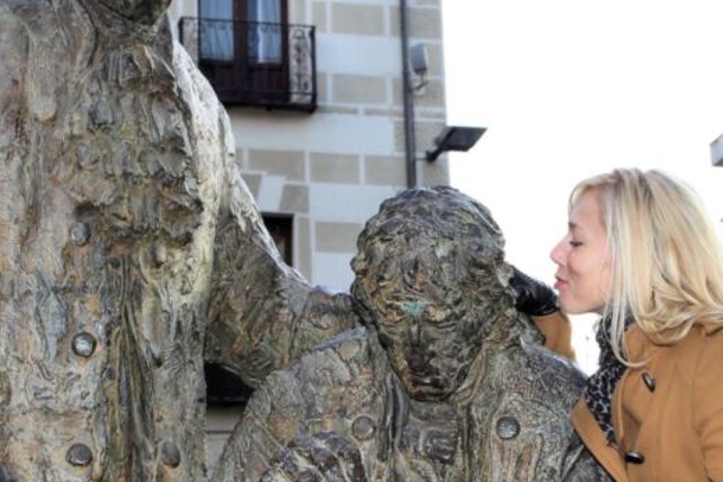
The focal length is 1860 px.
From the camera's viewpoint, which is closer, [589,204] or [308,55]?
[589,204]

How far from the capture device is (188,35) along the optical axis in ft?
63.1

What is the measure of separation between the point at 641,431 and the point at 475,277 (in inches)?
14.2

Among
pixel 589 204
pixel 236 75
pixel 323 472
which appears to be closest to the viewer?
pixel 323 472

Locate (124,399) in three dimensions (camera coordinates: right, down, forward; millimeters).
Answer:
(-386, 258, 3029)

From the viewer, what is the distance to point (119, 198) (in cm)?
306

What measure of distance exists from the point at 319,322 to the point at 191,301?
0.97 ft

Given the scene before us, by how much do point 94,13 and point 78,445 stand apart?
73 cm

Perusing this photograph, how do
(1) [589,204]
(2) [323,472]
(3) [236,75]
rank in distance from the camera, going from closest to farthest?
1. (2) [323,472]
2. (1) [589,204]
3. (3) [236,75]

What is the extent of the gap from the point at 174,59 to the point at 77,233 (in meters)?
0.37

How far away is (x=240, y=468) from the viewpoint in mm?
3025

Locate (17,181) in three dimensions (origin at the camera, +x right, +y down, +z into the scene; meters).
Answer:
(-0.56, -0.10, 3.03)

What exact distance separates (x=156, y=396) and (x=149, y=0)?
0.65 metres

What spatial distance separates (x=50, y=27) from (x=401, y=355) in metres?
0.81

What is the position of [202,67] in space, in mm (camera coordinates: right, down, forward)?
(-1609, -1756, 18884)

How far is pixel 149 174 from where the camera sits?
3079mm

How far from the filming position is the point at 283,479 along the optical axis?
9.10 ft

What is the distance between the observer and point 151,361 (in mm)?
3043

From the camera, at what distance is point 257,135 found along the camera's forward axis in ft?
63.4

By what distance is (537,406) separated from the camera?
306 centimetres

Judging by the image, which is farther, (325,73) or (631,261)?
(325,73)

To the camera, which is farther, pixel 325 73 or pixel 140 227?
pixel 325 73

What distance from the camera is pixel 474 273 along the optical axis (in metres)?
3.02
